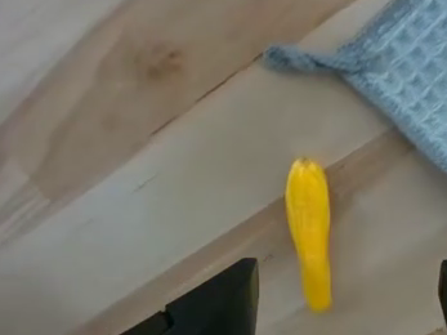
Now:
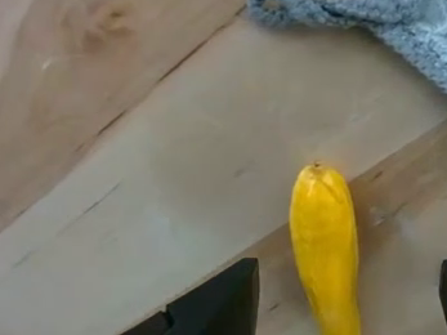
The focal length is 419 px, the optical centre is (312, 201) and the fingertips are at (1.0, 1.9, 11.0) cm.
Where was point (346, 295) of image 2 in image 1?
[323, 245]
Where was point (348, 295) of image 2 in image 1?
[324, 245]
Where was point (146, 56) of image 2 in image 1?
[190, 83]
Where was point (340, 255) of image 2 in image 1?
[320, 218]
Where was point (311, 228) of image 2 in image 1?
[300, 200]
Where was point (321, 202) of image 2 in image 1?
[308, 183]
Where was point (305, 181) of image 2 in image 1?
[297, 168]
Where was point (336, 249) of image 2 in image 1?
[317, 214]
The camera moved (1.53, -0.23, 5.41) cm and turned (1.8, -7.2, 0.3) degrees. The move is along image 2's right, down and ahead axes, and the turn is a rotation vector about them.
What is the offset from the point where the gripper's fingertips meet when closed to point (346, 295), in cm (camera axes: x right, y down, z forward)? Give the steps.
Same point in image 1: (323, 245)
Lens distortion: small
Without the rotation = (323, 245) rotated by (-1.8, 7.2, -0.3) degrees = (377, 259)
Shift in y = 259 - 295 = -36 px
Pixels from centre = 259 - 201 = 58 px
Depth = (focal length * move down - pixels from centre * move ahead) / shift = (419 * (-0.23) - 58 * 5.41) / (-36) = (-96.37 - 313.78) / (-36) = -410.15 / (-36) = 11.4 cm
Right of the camera = (x - centre x) * depth / focal length = (346 - 312) * 11.4 / 419 = 0.9 cm
Down from the camera = (y - centre y) * depth / focal length = (295 - 201) * 11.4 / 419 = 2.6 cm
From the fingertips = (right, down, depth) - fingertips = (0.9, 2.6, 11.4) - (1.0, 1.9, 11.0) = (-0.1, 0.7, 0.4) cm
Would closing now pinch that exact spot? yes
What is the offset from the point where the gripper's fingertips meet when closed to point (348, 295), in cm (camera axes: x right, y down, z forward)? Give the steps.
Same point in image 1: (324, 245)
Lens distortion: small
Without the rotation = (324, 245) rotated by (-1.8, 7.2, -0.3) degrees = (378, 259)
Shift in y = 259 - 295 = -36 px
Pixels from centre = 259 - 201 = 58 px
Depth = (focal length * move down - pixels from centre * move ahead) / shift = (419 * (-0.23) - 58 * 5.41) / (-36) = (-96.37 - 313.78) / (-36) = -410.15 / (-36) = 11.4 cm
Right of the camera = (x - centre x) * depth / focal length = (348 - 312) * 11.4 / 419 = 1.0 cm
Down from the camera = (y - centre y) * depth / focal length = (295 - 201) * 11.4 / 419 = 2.6 cm
From the fingertips = (right, down, depth) - fingertips = (1.0, 2.6, 11.4) - (1.0, 1.9, 11.0) = (0.0, 0.7, 0.4) cm
Would closing now pinch that exact spot? yes
